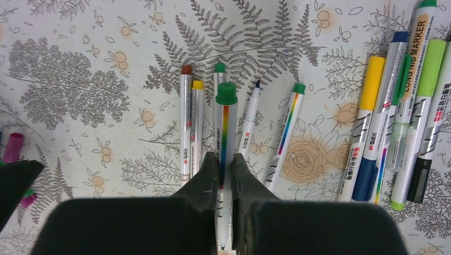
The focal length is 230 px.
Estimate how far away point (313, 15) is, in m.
0.185
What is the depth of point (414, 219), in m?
0.209
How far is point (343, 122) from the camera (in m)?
0.199
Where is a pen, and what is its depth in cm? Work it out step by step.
Pixel: (436, 47)
Edge pixels: (396, 209), (438, 39)
Apparent size = sqrt((438 - 396)**2 + (209 - 39)**2) = 175 px
Physical size ~ 14.0 cm
Distance from the camera = focal length * physical size / apparent size = 230 * 14.0 / 175 = 18.4 cm
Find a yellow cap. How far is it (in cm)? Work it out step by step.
Pixel: (376, 63)
Edge pixels: (366, 109), (378, 56)
Apparent size = sqrt((378 - 366)**2 + (109 - 56)**2) = 54 px
Physical size ~ 4.1 cm
Distance from the camera = focal length * physical size / apparent size = 230 * 4.1 / 54 = 17.5 cm
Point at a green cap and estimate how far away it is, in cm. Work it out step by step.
Pixel: (226, 98)
Edge pixels: (226, 82), (226, 104)
Apparent size = 104 - 82 = 22 px
Physical size ~ 1.0 cm
Distance from the camera = focal length * physical size / apparent size = 230 * 1.0 / 22 = 10.5 cm
